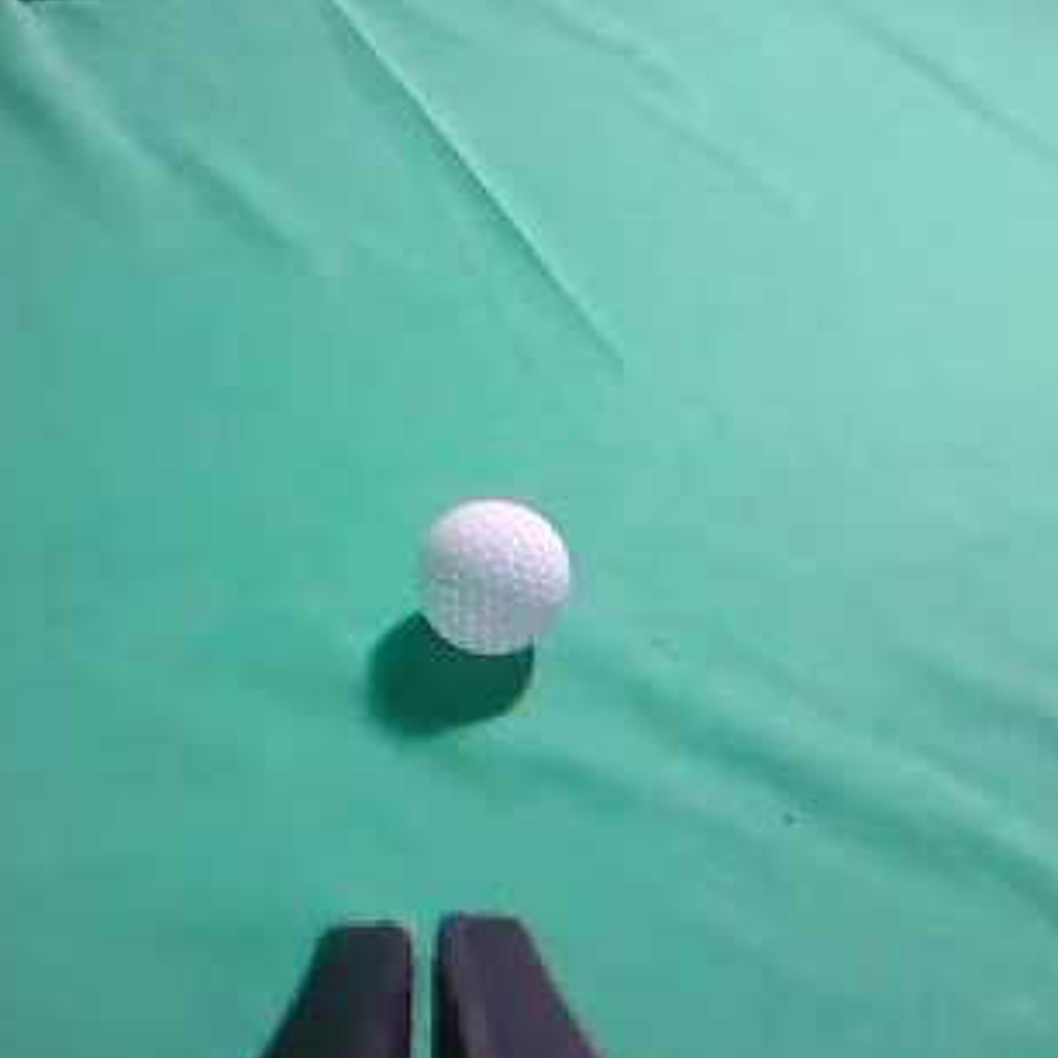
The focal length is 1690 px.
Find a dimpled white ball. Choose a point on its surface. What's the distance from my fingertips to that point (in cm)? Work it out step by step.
Where the fingertips would meet: pixel (435, 1050), depth ≈ 12.0 cm
Dimpled white ball: pixel (491, 566), depth ≈ 41.4 cm
Ahead = object depth − fingertip depth = 41.4 − 12.0 = 29.4 cm
Right of the fingertips ≈ 1.9 cm
Down from the fingertips ≈ -4.1 cm
Distance = √(ahead² + right² + down²) = √(29.4² + 1.9² + (-4.1)²) = 29.7 cm
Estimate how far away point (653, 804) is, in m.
0.410
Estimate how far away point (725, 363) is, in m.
0.542
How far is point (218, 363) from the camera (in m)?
0.522
